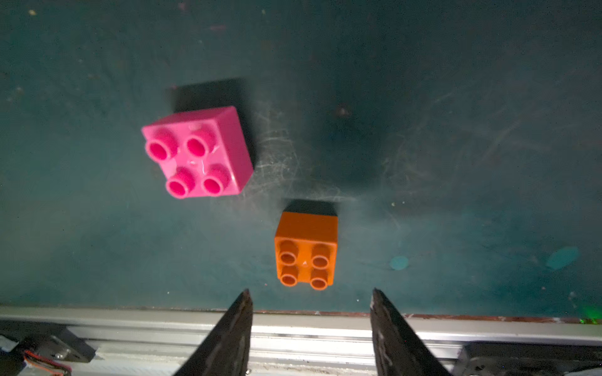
If the pink brick near (195, 141) were exchanged with the orange brick near (306, 239), would the pink brick near (195, 141) have to travel rightward in the camera's view?
A. yes
B. no
A
After rotating the image a quarter turn to the left, would the pink brick near (195, 141) sit above or below the orange brick near (306, 239)?
A. above
B. below
B
